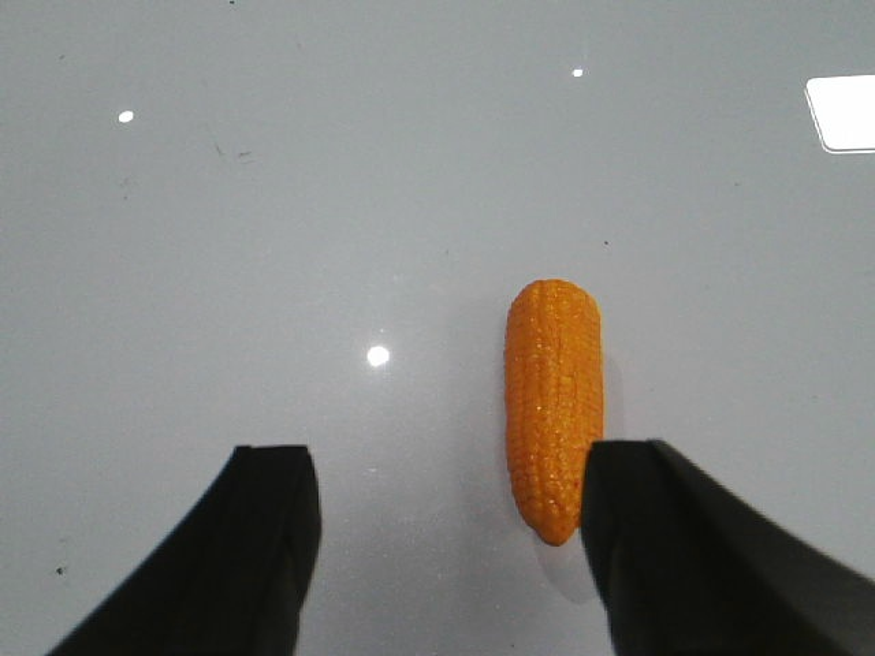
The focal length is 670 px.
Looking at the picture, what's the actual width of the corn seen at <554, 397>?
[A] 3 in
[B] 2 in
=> B
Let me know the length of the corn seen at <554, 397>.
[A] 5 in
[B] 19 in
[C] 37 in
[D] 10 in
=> A
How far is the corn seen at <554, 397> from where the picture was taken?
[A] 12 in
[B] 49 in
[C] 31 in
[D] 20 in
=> A
